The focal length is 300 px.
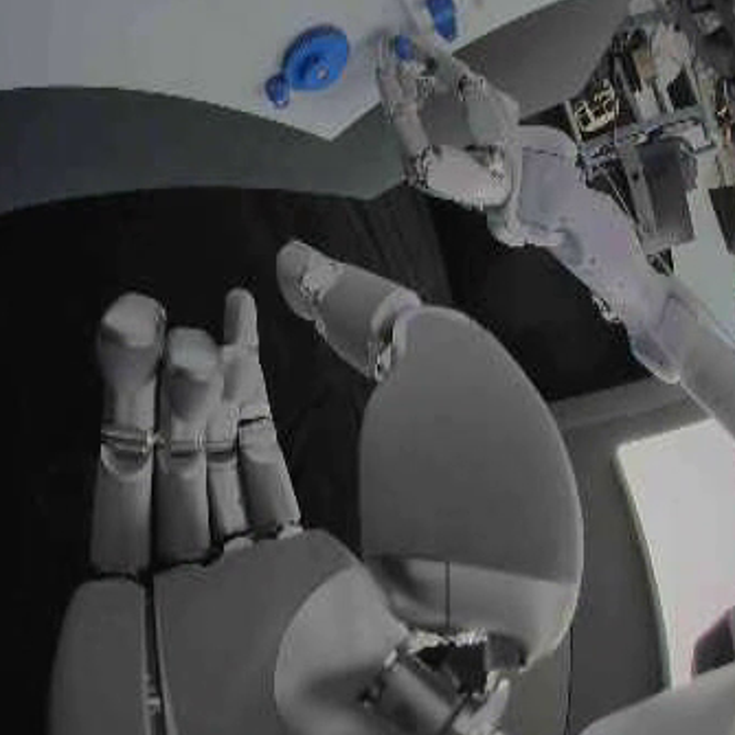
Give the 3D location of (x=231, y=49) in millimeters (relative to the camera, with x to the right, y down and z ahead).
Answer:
(-87, -186, 148)

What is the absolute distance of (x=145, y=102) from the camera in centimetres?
14.3

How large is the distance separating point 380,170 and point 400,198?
174.6 centimetres

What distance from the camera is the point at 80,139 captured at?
124mm

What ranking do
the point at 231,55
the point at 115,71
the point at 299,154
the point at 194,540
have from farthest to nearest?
the point at 299,154
the point at 231,55
the point at 115,71
the point at 194,540

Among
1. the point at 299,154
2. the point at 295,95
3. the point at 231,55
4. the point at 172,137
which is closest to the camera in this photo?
the point at 231,55

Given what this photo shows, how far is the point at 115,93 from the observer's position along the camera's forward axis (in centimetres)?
11.7

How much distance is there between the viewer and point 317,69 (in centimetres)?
19.0

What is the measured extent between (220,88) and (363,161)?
383 millimetres

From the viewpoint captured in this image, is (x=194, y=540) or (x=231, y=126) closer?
(x=194, y=540)

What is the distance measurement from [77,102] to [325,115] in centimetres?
26.7

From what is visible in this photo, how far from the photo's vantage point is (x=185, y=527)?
7.4 centimetres

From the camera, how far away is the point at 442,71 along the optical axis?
208 millimetres

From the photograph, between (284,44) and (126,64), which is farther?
(284,44)

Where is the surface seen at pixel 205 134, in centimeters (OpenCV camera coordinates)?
(-15.1, -18.8, 22.5)

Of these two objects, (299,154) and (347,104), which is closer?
(347,104)

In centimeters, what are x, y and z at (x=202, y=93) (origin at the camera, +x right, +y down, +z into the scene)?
(-12.3, -18.2, 17.2)

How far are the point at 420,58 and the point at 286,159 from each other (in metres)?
0.230

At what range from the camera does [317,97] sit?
263 mm

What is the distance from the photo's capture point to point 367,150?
1.560 feet

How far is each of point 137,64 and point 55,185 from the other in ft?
0.415

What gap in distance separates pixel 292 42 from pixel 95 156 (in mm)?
184

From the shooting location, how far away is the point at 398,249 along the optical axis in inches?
79.94
